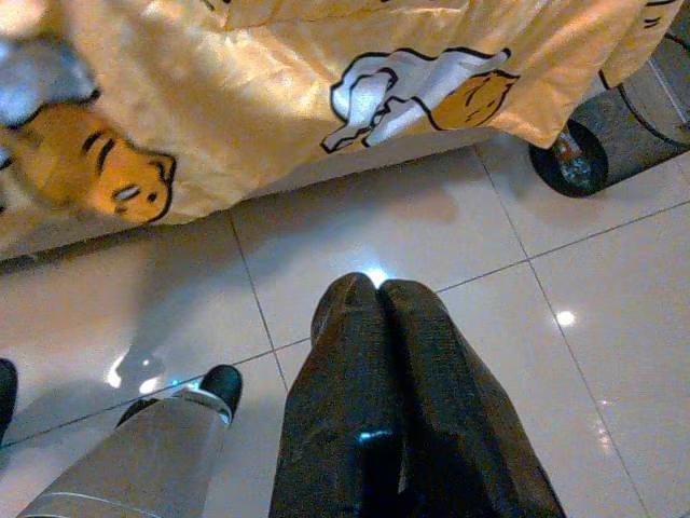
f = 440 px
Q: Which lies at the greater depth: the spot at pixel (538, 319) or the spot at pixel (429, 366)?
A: The spot at pixel (538, 319).
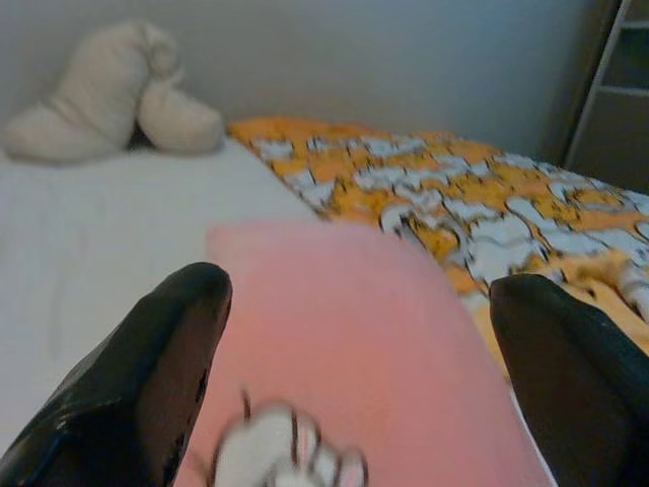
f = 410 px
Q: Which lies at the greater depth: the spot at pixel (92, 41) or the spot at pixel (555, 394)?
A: The spot at pixel (92, 41).
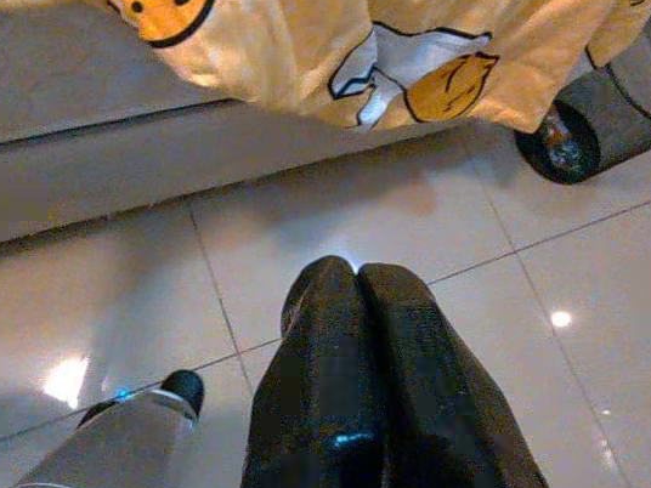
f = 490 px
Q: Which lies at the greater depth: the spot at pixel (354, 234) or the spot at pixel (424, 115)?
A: The spot at pixel (354, 234).
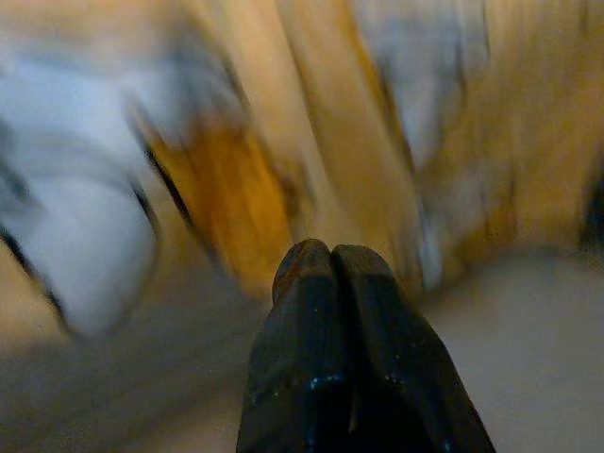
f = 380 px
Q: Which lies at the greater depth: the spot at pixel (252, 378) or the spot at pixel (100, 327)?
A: The spot at pixel (100, 327).
